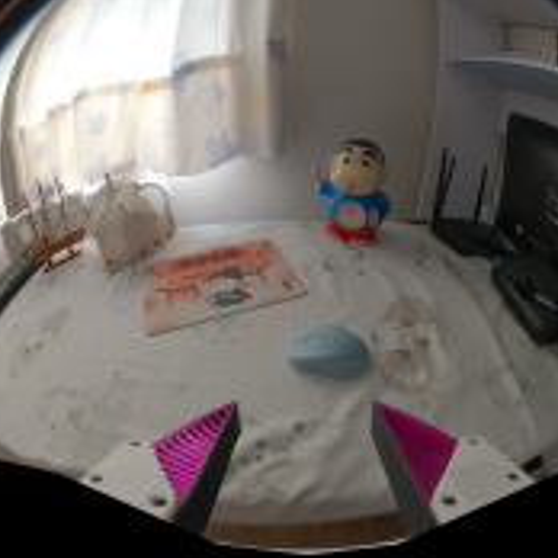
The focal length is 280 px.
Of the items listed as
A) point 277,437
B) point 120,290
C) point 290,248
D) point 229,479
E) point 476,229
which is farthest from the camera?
point 476,229

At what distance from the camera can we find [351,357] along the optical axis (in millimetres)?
309

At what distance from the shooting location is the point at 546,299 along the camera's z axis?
30.3 cm

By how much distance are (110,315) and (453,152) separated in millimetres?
993

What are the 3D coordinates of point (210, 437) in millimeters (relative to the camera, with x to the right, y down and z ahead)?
(-33, 70, 109)

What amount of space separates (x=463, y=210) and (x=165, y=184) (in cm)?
99.2

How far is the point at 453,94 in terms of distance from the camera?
586 mm

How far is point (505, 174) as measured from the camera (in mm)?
454

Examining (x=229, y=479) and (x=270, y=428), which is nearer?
(x=229, y=479)

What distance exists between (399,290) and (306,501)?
1.186ft

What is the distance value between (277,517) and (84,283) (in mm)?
537

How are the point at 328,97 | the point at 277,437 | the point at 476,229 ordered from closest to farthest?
the point at 277,437 → the point at 476,229 → the point at 328,97

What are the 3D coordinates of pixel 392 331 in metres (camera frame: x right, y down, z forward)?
(0.161, 0.074, 0.370)

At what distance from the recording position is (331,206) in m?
0.553

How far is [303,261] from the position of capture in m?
0.518

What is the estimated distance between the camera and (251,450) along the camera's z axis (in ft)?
0.792

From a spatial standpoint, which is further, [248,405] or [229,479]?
[248,405]

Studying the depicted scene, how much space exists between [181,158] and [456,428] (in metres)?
0.802

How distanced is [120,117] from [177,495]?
953 mm

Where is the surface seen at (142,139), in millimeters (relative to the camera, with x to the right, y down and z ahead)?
(-400, -404, 660)

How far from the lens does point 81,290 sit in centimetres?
46.0

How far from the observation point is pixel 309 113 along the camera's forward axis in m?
0.722

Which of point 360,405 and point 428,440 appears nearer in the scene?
point 428,440
